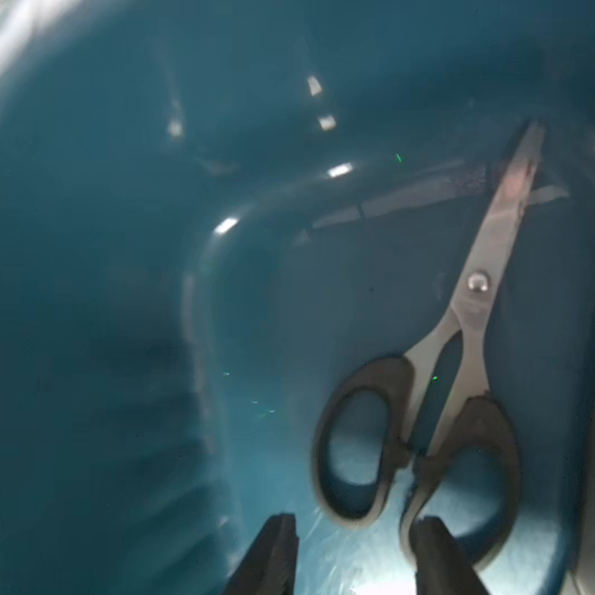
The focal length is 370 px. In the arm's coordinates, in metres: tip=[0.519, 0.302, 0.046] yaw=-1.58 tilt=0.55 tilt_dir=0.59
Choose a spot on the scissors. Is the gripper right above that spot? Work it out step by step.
Scissors: at (474, 422)
Spot straight below the gripper: (383, 491)
Offset right in the image ≈ 0.029 m
Offset up in the image ≈ 0.024 m
Image right, in the arm's axes = (cos(yaw), sin(yaw)) = (cos(-1.58), sin(-1.58)) = (-0.009, -1.000)
Image up, in the arm's axes = (-sin(yaw), cos(yaw)) = (1.000, -0.009)
Move = offset right × image right + offset up × image up = 0.029 × (-0.009, -1.000) + 0.024 × (1.000, -0.009) = (0.024, -0.029) m
Target = tip + move = (0.519, 0.302) + (0.024, -0.029) = (0.543, 0.273) m
Length of the move = √(0.024² + (-0.029)²) = 0.038 m
Lined up (within 0.02 m)? 0.038 ≥ 0.02, so no
